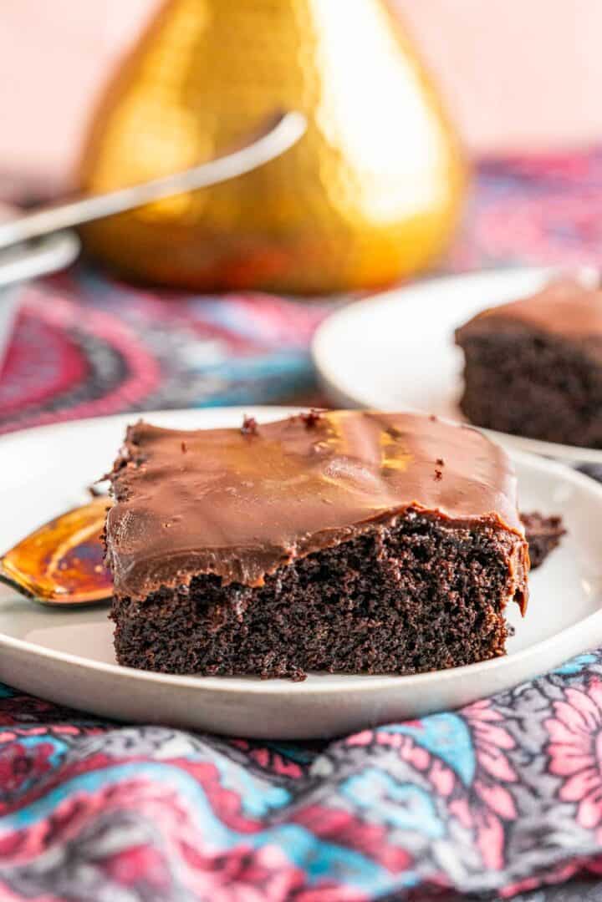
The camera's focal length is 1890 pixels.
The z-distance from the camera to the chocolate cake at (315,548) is 332 mm.
